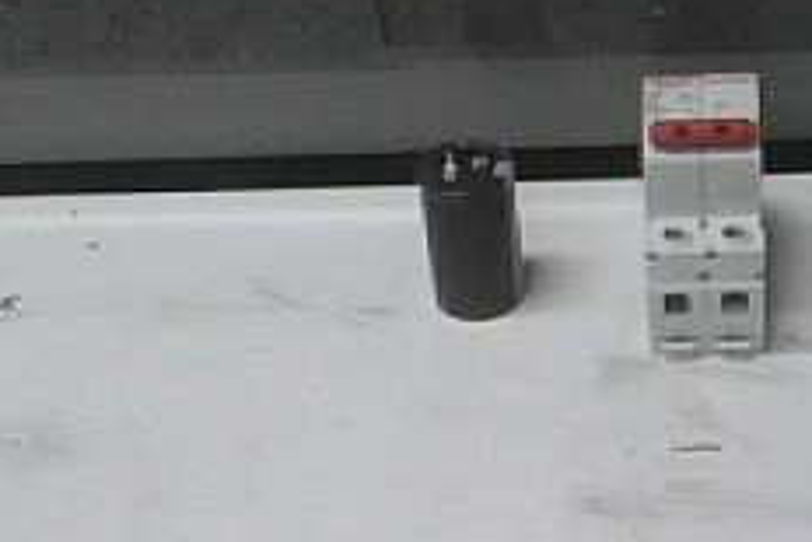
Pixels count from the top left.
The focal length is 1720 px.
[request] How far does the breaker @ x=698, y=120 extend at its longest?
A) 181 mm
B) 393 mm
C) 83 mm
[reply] C) 83 mm
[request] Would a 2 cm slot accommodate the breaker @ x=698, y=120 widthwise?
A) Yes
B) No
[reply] B) No
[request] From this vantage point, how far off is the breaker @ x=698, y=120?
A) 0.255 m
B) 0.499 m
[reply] B) 0.499 m
